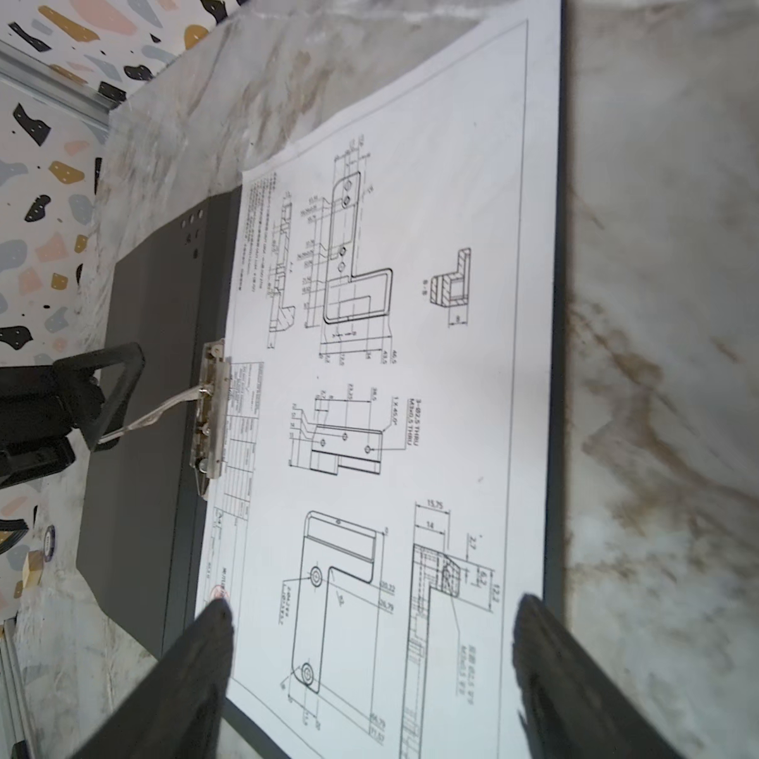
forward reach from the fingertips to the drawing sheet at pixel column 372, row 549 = 0.07 m
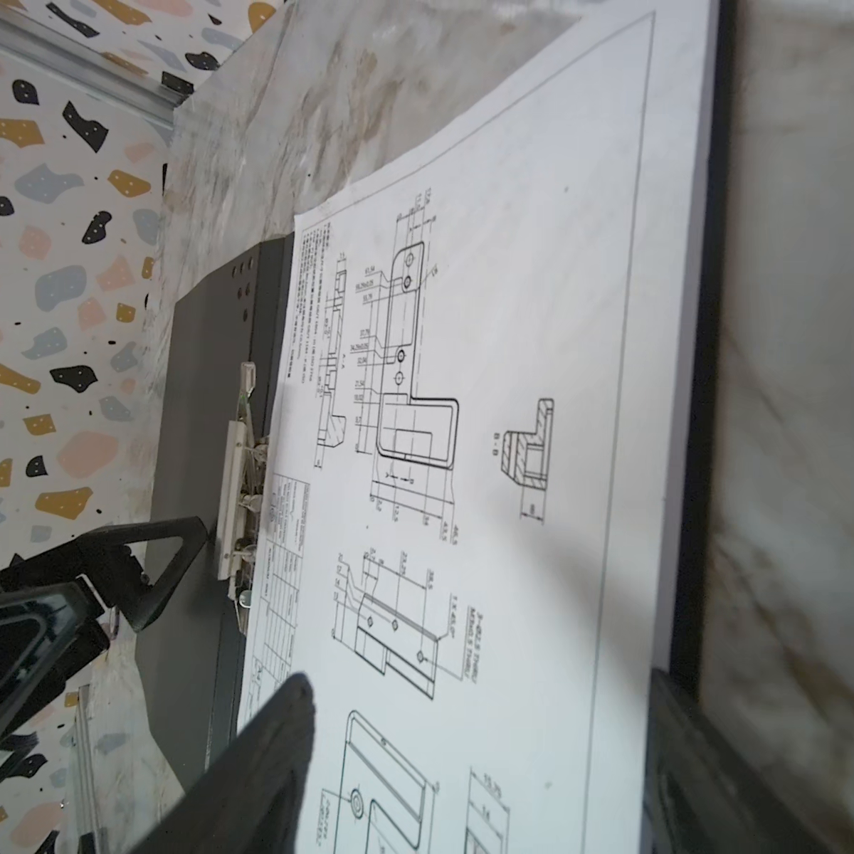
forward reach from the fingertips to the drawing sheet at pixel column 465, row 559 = 0.05 m
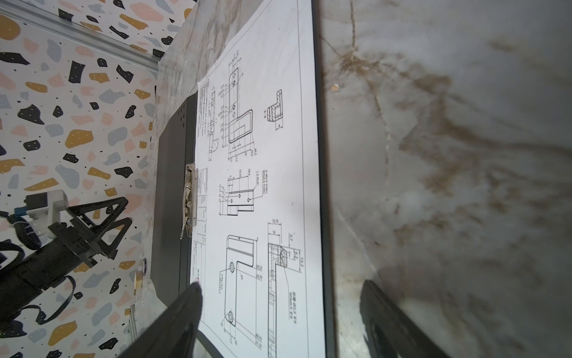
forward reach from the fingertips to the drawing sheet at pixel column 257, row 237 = 0.06 m
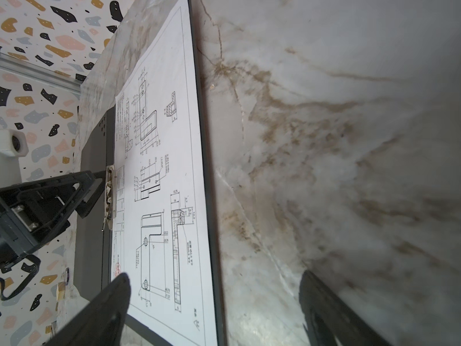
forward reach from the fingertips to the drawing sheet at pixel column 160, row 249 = 0.08 m
